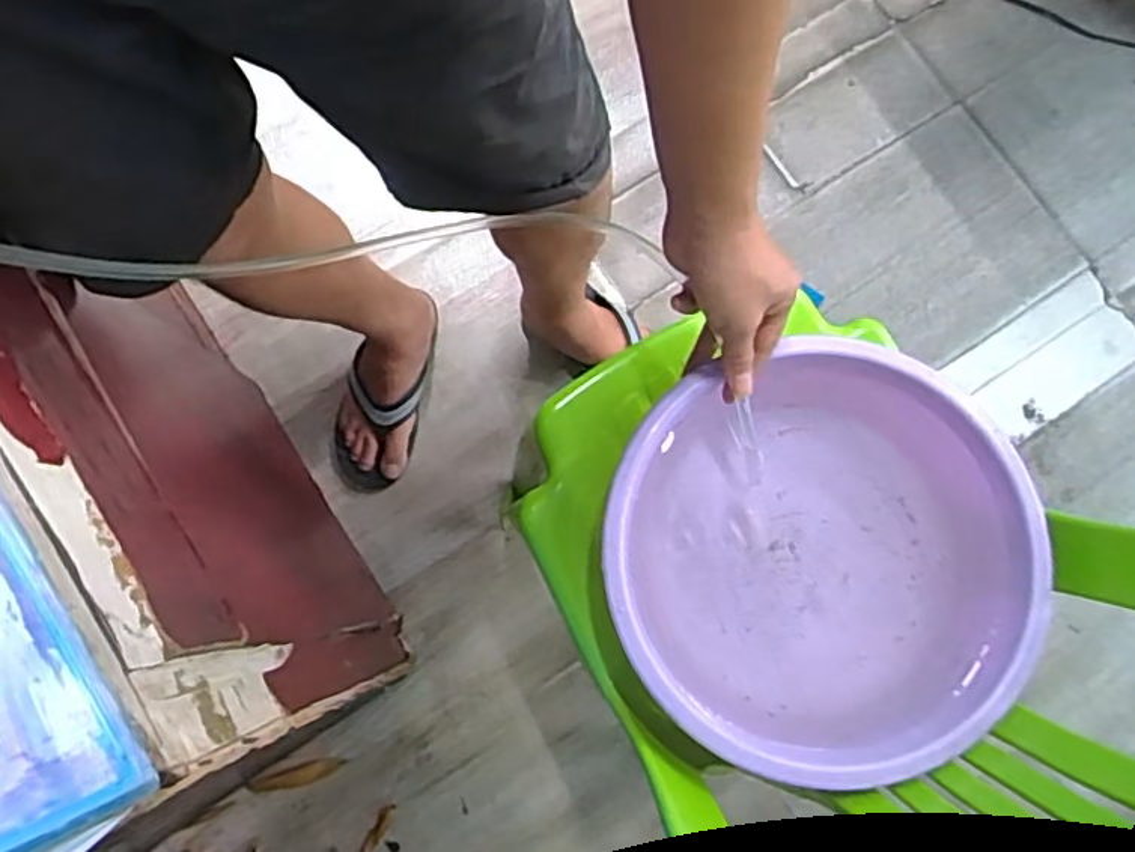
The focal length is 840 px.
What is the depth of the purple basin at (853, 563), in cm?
64.9
